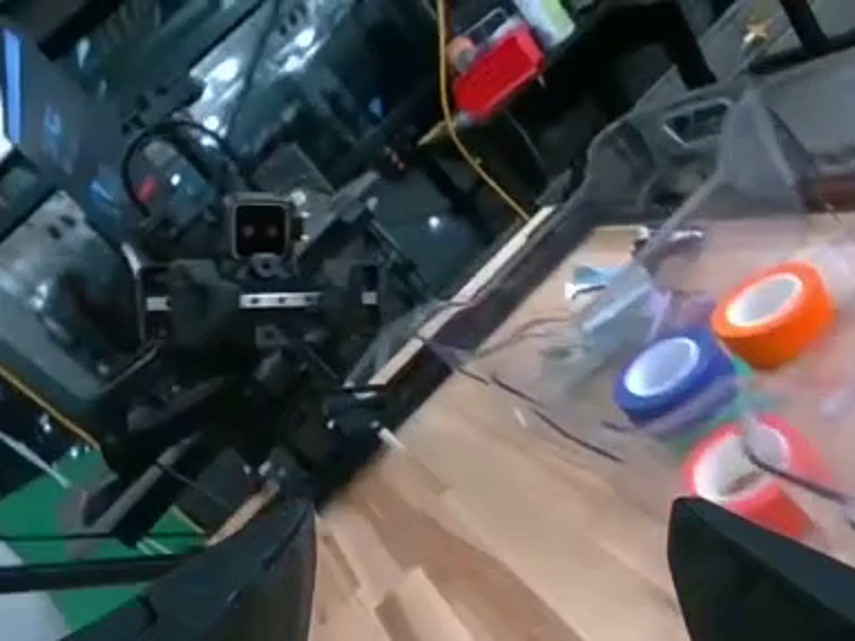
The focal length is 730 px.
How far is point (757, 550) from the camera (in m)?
0.086
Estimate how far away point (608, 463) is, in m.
0.457
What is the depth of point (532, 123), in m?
2.454
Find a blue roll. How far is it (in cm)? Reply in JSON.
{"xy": [673, 376], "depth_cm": 38.8}
